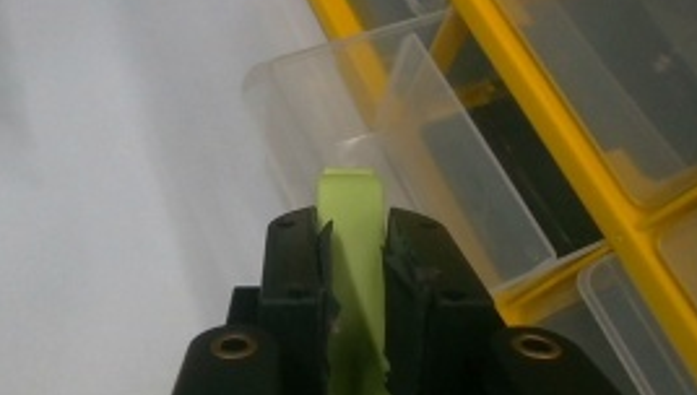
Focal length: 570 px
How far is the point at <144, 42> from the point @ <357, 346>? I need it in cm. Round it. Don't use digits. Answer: thirty-one centimetres
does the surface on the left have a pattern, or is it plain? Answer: It's plain, pale grey-white with only soft shading and no printed pattern.
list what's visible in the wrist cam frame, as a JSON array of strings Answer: ["black gripper fingers", "light green strip", "clear plastic drawer", "yellow drawer frame", "pale surface"]
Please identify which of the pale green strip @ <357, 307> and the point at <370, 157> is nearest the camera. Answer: the pale green strip @ <357, 307>
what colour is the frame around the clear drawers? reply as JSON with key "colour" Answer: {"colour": "yellow"}
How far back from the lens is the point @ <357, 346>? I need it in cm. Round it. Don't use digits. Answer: nine centimetres
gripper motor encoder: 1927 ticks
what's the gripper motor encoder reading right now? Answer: 1927 ticks
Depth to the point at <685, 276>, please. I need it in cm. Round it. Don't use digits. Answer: nineteen centimetres
